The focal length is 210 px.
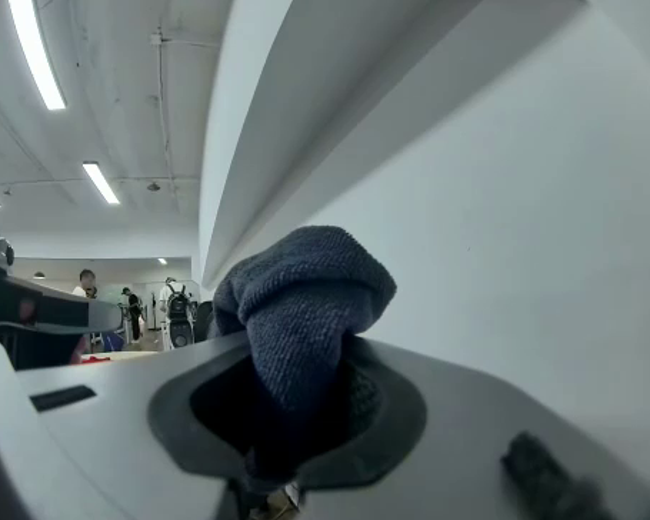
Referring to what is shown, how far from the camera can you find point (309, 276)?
0.079 m

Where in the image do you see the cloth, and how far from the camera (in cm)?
(303, 312), 7.5 cm

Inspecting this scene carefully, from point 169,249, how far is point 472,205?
4.793 m

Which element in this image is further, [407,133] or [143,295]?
[143,295]

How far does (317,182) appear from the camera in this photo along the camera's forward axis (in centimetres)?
43.3

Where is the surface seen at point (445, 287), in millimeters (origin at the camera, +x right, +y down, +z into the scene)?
(138, 35, 242)

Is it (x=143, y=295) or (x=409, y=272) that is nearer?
(x=409, y=272)

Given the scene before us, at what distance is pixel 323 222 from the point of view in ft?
1.415

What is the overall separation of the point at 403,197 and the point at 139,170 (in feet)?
11.799

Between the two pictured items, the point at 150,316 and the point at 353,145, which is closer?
the point at 353,145

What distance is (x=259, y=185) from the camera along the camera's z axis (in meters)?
0.531

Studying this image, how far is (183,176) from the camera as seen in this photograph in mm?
2675

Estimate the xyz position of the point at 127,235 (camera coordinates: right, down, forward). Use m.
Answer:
(-3.785, -0.344, 3.144)

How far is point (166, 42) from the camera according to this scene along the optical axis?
2.766ft

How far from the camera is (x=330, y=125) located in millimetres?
351

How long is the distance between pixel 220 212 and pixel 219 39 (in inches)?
63.37

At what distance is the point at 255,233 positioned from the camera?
847mm

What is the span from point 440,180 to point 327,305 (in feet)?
0.733
